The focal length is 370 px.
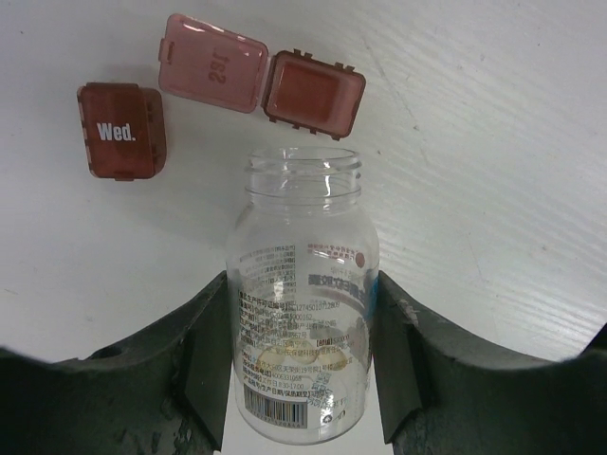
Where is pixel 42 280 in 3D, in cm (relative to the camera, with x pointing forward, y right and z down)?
(20.1, -14.7, 2.9)

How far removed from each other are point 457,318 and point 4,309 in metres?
0.259

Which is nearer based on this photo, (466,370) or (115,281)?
(466,370)

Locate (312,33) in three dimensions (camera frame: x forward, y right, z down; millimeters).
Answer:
(162, 1, -85)

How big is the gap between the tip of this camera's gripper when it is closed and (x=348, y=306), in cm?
4.3

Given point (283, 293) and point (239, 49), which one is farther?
point (239, 49)

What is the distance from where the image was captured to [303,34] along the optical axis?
16.2 cm

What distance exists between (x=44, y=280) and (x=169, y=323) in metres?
0.158

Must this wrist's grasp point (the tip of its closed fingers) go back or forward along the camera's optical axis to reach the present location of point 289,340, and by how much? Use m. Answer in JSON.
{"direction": "back", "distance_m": 0.043}

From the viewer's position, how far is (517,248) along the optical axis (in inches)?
7.86

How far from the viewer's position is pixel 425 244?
0.198 metres

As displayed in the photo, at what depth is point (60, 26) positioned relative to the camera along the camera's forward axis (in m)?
0.159

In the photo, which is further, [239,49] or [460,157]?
[460,157]

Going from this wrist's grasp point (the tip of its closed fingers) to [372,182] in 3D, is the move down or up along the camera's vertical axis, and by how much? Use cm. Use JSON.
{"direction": "up", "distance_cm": 4.1}

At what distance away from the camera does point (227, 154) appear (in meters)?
0.180

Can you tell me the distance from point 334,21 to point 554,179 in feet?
0.440

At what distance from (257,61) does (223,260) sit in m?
0.103

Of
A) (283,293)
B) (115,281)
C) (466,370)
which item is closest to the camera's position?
(466,370)

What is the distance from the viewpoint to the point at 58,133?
175mm

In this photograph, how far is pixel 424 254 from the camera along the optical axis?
200 mm

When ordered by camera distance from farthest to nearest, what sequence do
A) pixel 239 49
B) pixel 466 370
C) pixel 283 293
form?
1. pixel 239 49
2. pixel 283 293
3. pixel 466 370

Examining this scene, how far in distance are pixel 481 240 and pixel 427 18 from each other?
11.3 cm

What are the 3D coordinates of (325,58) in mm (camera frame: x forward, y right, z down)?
(166, 7, -76)

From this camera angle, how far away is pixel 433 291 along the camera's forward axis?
20.8 cm

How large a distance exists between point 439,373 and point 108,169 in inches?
6.07

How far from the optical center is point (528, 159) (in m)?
0.183

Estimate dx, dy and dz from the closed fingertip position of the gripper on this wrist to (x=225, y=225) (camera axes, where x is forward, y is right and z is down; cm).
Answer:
(4.3, -4.1, -2.0)
